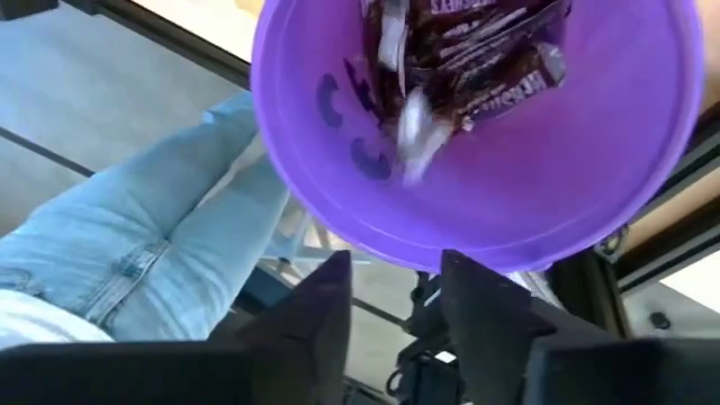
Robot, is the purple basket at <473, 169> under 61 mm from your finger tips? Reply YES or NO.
NO

